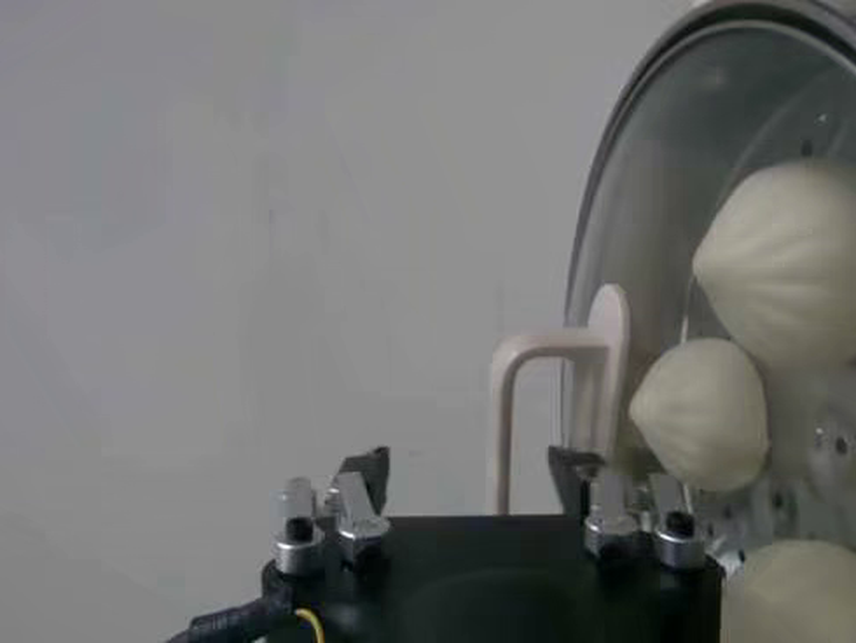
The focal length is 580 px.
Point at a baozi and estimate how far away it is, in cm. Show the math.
Location: (799, 266)
Opposite edges: (800, 161), (800, 366)
Size in the image = 366 - 161 = 205 px
True size ≈ 7.1 cm
Distance from the camera = focal length × true size / size in the image = 580 × 7.1 / 205 = 20.1 cm
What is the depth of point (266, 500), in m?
0.550
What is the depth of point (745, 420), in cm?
25.5
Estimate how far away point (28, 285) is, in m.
0.537
